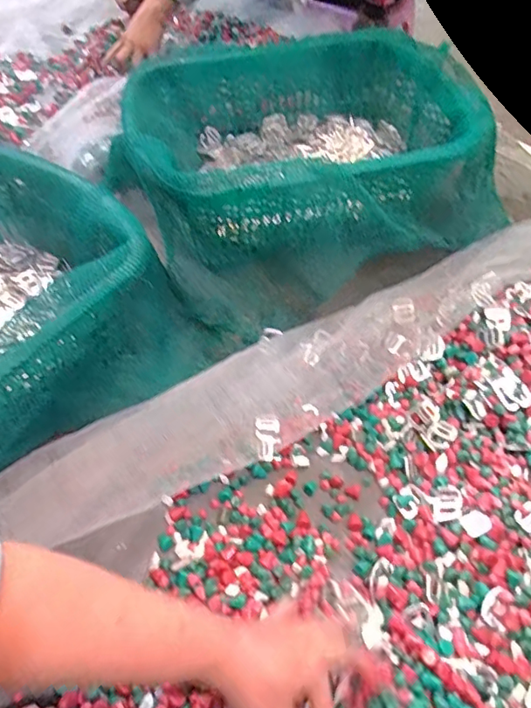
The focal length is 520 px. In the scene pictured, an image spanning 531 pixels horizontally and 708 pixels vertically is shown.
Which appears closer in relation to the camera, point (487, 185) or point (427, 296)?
point (427, 296)

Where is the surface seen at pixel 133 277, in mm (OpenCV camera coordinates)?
(-139, -80, 545)

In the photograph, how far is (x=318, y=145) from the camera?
33.71 inches

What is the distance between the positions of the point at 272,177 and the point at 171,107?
317mm

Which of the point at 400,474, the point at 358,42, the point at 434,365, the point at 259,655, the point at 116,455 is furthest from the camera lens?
the point at 358,42

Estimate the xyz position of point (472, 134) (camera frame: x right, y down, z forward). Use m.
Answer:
(0.270, -0.286, 0.676)

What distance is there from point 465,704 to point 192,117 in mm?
857

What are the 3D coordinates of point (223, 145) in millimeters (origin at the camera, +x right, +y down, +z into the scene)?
(-71, -350, 875)

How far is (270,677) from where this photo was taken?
35.1cm

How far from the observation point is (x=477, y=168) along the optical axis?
0.755 meters

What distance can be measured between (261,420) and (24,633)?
1.191ft

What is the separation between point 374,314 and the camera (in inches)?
25.74

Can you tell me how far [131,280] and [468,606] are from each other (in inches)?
17.82

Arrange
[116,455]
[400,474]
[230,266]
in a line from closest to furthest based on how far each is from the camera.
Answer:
[116,455]
[400,474]
[230,266]

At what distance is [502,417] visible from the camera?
21.35 inches

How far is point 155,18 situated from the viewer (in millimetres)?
1103

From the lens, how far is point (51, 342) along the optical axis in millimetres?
489

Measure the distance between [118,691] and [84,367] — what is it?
297mm

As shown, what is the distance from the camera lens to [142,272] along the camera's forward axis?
1.811 ft

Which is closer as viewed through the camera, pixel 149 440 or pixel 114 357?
pixel 149 440

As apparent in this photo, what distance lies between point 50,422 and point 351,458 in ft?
1.040

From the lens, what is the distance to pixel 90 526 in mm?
473

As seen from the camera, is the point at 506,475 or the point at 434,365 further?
the point at 434,365
